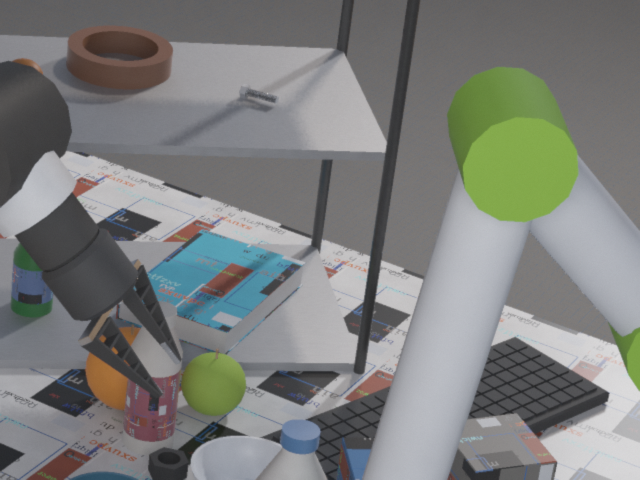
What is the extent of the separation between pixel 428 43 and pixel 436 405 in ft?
10.890

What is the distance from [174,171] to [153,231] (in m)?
1.580

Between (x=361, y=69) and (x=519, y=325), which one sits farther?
(x=361, y=69)

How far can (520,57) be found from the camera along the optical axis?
462.9 centimetres

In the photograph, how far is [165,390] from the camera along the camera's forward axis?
1919 millimetres

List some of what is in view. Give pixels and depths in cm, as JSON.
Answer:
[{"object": "nut", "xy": [168, 464], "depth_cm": 193.2}, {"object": "bottle", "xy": [146, 410], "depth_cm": 192.5}]

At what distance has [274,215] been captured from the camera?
12.483 ft

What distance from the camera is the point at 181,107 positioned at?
2051mm

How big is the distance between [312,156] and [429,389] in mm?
668

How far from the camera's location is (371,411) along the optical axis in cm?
202.9

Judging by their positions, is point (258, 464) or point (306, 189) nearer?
point (258, 464)

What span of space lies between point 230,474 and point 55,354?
0.249 meters

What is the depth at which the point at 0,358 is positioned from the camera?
2049 millimetres

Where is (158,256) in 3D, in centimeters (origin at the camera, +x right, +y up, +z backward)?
(-17.3, -1.8, -227.3)

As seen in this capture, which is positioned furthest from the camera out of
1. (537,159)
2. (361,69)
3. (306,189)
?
(361,69)

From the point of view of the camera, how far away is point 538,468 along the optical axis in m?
1.648

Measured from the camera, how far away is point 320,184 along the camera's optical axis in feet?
7.551

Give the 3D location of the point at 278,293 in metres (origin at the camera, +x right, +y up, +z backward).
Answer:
(-0.043, -0.055, -2.197)
